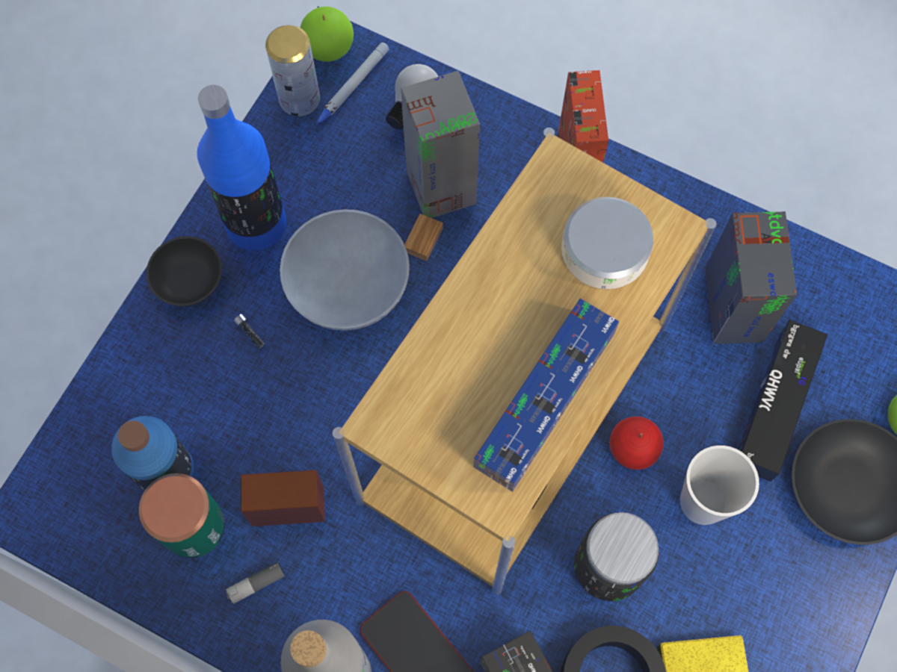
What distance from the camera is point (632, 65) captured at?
2.521 meters

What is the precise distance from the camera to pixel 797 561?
1404 millimetres

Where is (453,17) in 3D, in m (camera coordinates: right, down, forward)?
(0.010, -0.658, 2.559)

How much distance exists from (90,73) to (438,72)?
1161mm

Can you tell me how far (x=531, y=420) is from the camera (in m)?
1.113

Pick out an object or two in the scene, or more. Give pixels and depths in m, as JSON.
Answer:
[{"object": "bowl", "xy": [184, 271], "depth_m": 1.520}, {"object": "block", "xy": [423, 237], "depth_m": 1.522}]

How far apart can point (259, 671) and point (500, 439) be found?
0.455 meters

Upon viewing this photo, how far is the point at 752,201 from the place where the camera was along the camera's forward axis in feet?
7.933

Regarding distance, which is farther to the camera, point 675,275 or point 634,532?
point 634,532

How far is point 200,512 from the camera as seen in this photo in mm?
1312

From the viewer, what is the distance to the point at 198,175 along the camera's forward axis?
2.437 metres

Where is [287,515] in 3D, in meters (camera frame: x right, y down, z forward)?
(-0.178, 0.199, 1.372)

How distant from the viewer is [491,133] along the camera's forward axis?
62.53 inches

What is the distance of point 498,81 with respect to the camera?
2.509 metres

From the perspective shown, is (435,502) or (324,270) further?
(324,270)

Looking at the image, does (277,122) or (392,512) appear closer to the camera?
(392,512)

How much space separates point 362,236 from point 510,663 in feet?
1.778

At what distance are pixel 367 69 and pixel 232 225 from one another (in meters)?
0.294
